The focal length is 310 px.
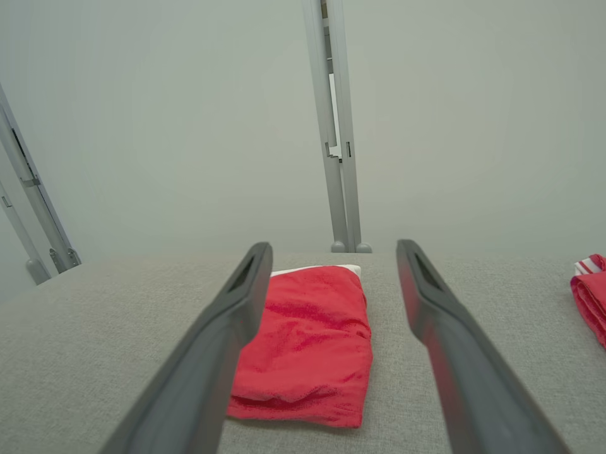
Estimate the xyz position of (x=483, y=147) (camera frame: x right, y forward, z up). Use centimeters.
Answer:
(38.3, 63.5, 17.0)

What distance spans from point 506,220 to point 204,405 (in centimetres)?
78.3

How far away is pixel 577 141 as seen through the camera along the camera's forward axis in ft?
1.888

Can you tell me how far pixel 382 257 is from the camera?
1.599 feet

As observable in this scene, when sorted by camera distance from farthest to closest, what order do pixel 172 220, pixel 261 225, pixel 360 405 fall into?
pixel 172 220
pixel 261 225
pixel 360 405

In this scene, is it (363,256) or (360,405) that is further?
(363,256)

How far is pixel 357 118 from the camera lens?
0.694 m

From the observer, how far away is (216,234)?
0.966 meters

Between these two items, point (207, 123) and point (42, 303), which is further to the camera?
point (207, 123)

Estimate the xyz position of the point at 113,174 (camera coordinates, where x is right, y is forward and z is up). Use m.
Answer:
(-0.586, 0.997, 0.162)

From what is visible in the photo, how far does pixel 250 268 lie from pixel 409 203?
693mm

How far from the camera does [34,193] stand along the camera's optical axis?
3.629ft

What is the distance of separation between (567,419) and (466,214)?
0.557 metres

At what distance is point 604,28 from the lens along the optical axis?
0.496 metres

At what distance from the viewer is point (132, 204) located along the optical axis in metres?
1.022

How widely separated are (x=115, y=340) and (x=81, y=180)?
2.914 ft

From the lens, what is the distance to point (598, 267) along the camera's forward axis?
31.5 cm

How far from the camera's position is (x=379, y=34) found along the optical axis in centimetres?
61.6

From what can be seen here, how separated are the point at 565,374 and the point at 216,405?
11.85 inches

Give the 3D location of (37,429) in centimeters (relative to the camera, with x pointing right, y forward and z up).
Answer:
(-24.1, 28.4, -18.4)

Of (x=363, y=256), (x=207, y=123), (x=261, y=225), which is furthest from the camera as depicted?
(x=261, y=225)

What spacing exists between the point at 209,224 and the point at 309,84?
503 millimetres

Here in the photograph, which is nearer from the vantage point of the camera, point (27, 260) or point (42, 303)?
point (42, 303)
